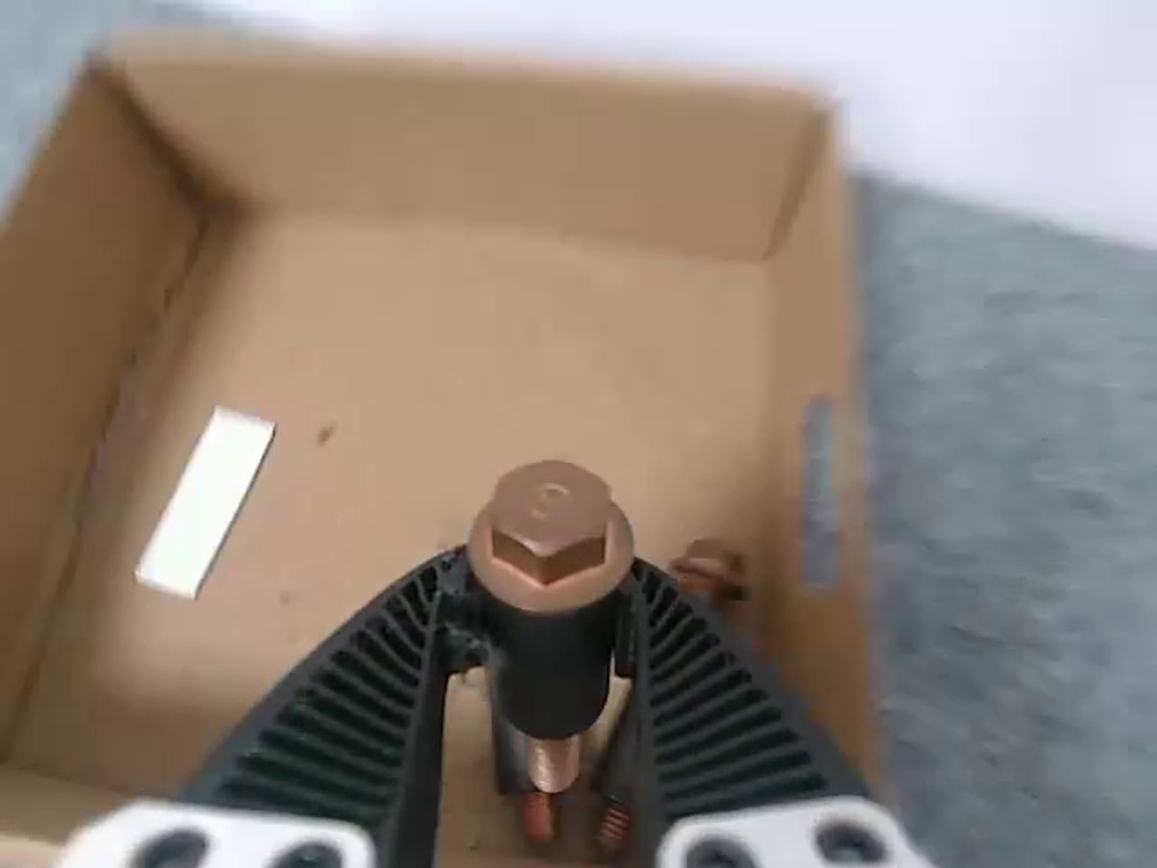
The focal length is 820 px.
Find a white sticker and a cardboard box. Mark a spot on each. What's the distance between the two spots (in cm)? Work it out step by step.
White sticker: pixel (205, 501), depth ≈ 22.7 cm
Cardboard box: pixel (451, 344), depth ≈ 24.8 cm
Offset across the image ≈ 7.9 cm
Depth offset = 24.8 - 22.7 = 2.1 cm
Straight-line distance = √(offset across the image² + depth offset²) = √(7.9² + 2.1²) = 8.2 cm
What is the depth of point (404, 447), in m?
0.235
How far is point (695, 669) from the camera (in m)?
0.101
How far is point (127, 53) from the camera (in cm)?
21.4
